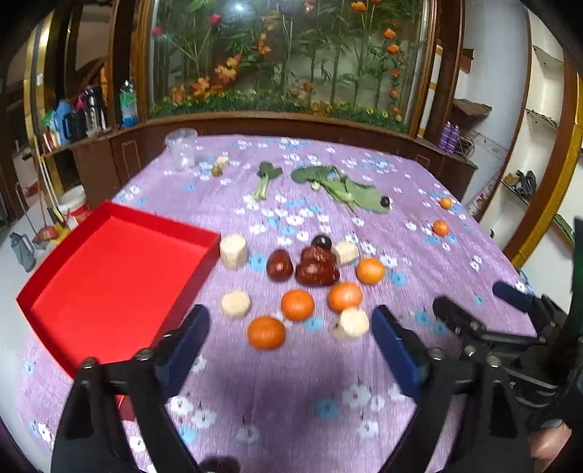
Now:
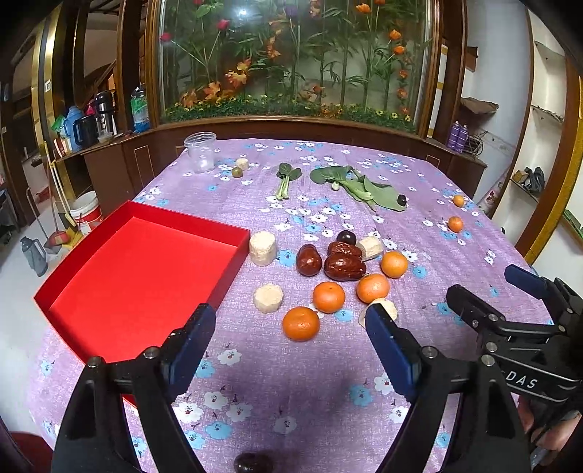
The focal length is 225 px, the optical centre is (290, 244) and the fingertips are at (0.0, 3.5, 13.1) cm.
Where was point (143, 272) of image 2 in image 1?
[117, 275]
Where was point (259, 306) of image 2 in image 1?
[226, 313]
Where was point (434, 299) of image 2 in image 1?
[412, 308]
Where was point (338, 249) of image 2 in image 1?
[310, 254]
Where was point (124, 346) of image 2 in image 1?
[101, 350]
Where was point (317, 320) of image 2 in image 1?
[284, 329]
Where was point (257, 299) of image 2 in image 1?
[224, 306]
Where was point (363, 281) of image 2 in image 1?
[335, 289]
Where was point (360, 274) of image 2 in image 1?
[333, 281]
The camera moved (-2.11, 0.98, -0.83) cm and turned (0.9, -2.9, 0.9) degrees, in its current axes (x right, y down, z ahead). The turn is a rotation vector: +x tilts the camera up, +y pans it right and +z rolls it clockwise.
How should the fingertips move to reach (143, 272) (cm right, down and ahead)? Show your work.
In image 1: (117, 275)
Lens distortion: too large to triangulate
Depth by eye ≈ 24.2 cm
Right of the camera ≈ -19.0 cm
Down from the camera ≈ 3.6 cm
From the fingertips = (right, down, depth) − fingertips = (-19.0, 3.6, 24.2) − (0.0, 3.5, 13.1) = (-19.0, 0.1, 11.1) cm
Between the fingers? no
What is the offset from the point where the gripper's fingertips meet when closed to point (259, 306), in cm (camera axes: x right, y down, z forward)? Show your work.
In image 1: (226, 313)
Lens distortion: too large to triangulate
Depth by eye ≈ 22.2 cm
Right of the camera ≈ -3.2 cm
Down from the camera ≈ 6.3 cm
From the fingertips = (right, down, depth) − fingertips = (-3.2, 6.3, 22.2) − (0.0, 3.5, 13.1) = (-3.2, 2.8, 9.1) cm
Between the fingers? no
